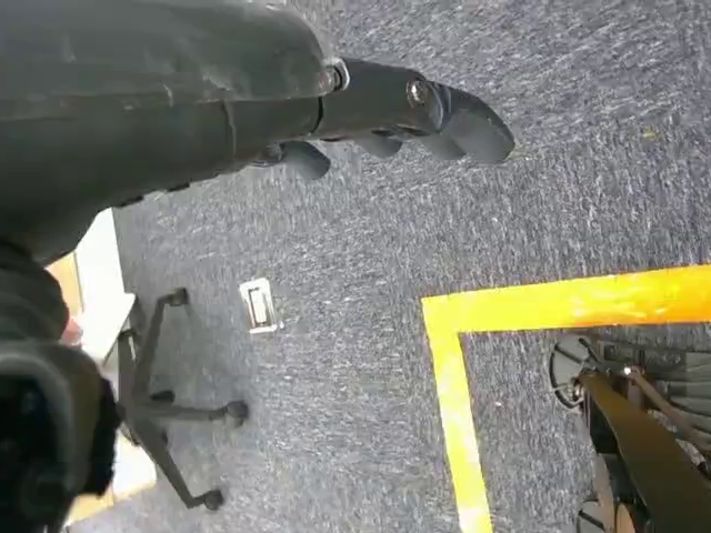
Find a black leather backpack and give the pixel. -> Black leather backpack not visible.
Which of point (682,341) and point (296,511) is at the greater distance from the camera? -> Point (296,511).
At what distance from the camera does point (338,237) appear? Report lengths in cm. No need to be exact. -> 85 centimeters.
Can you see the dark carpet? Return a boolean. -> True
